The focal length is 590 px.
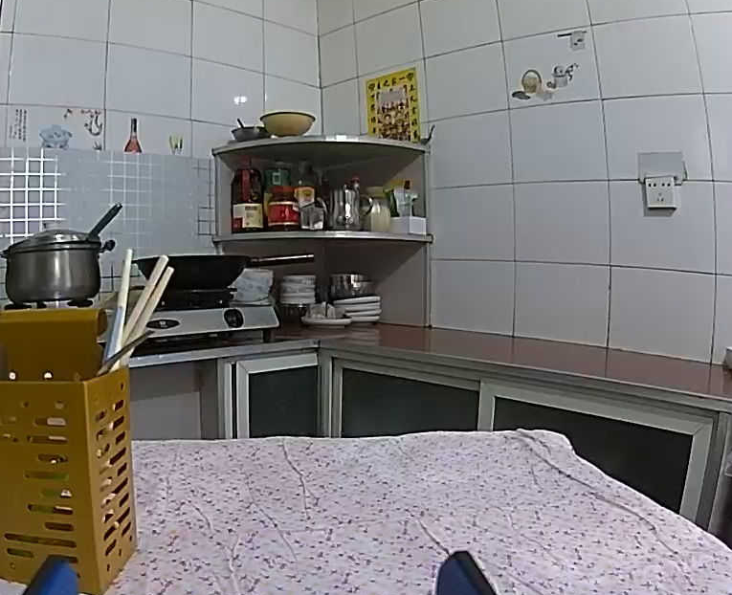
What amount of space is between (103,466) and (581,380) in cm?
98.5

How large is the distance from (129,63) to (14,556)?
1.868m

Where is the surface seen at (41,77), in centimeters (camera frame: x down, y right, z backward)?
(-73.4, -95.6, -154.9)

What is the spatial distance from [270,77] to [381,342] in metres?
1.261

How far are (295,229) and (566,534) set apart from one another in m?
1.670

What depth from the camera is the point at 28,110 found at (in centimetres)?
152.3

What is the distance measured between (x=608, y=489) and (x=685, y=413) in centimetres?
59.2

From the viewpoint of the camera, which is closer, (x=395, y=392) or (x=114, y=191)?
(x=395, y=392)

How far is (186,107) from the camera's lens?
1.951m

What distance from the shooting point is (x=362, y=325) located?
2065mm

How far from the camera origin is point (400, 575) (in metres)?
0.337

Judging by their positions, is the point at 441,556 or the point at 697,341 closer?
the point at 441,556

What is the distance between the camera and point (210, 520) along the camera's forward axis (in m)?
0.405

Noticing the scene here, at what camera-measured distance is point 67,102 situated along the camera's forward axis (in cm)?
161.9

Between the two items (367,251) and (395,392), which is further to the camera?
(367,251)

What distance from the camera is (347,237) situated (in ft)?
6.246

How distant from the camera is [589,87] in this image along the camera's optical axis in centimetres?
165.1

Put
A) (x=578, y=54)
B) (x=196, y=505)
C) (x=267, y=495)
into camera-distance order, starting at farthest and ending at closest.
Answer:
(x=578, y=54)
(x=267, y=495)
(x=196, y=505)

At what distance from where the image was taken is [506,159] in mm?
1863

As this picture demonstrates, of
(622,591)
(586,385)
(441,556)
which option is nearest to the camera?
(622,591)

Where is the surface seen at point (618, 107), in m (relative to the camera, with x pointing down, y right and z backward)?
(-0.585, 0.767, -1.593)

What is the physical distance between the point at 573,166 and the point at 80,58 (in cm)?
156.5

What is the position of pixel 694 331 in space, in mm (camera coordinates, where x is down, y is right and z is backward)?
(53, 919, -1460)
